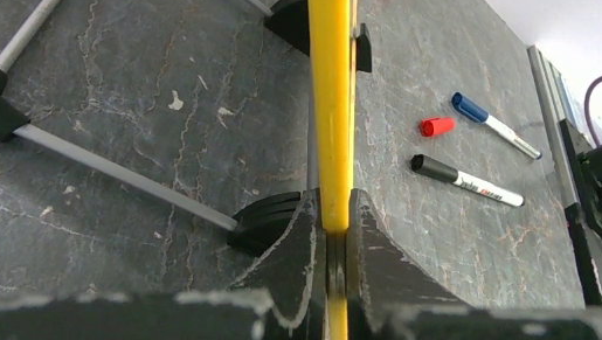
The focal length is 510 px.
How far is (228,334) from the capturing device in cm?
3.5

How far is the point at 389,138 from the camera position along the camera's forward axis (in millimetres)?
329

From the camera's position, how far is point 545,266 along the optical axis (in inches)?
15.34

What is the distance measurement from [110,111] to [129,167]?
2.5cm

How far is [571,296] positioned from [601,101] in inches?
23.02

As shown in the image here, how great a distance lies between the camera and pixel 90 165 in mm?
182

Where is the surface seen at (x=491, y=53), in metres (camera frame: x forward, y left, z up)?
(0.602, -0.237, 0.145)

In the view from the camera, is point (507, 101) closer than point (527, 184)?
No

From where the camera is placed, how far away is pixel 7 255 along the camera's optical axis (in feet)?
0.508

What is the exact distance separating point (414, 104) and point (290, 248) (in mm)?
300

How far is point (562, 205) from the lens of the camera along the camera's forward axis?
493mm

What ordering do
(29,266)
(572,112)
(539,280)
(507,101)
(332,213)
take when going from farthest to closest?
(572,112) > (507,101) > (539,280) > (29,266) > (332,213)

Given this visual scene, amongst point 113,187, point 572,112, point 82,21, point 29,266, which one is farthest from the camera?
point 572,112

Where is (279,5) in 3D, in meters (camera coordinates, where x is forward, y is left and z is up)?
(0.295, 0.012, 0.097)

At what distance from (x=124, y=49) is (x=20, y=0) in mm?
41

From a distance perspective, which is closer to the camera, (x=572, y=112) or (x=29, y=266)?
(x=29, y=266)

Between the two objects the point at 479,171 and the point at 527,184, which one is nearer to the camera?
the point at 479,171

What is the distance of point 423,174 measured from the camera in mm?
331

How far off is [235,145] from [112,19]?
7.6cm

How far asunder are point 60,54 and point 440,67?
34.4cm

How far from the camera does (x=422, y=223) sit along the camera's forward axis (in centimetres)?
30.4

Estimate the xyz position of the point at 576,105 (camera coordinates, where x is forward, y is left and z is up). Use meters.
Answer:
(0.778, -0.448, 0.103)

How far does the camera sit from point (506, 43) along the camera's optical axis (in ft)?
2.212
